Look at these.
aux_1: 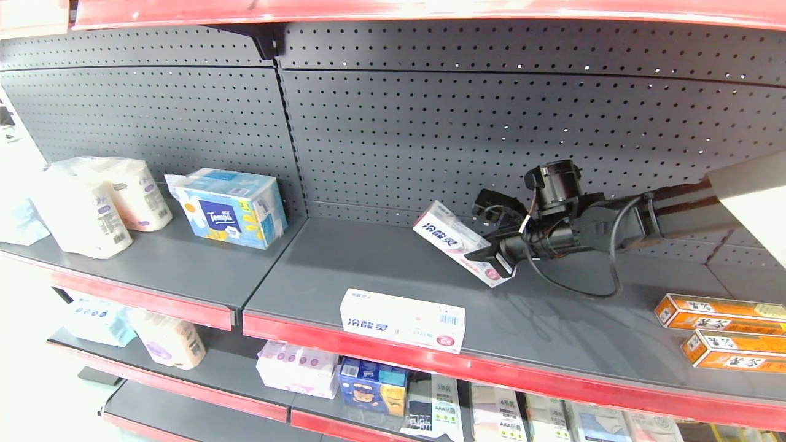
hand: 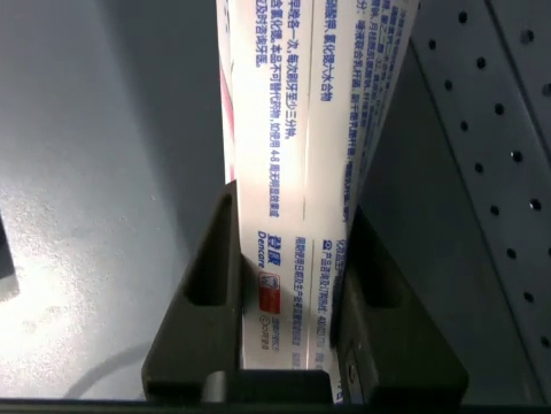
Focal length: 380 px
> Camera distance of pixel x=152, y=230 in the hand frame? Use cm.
17.5
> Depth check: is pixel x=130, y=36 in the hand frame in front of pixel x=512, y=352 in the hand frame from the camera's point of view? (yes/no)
Yes
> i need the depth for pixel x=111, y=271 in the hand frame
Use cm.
16.8
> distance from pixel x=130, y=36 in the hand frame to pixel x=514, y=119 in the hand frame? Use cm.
18.6
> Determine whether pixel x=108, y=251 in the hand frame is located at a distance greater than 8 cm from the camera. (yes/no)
Yes
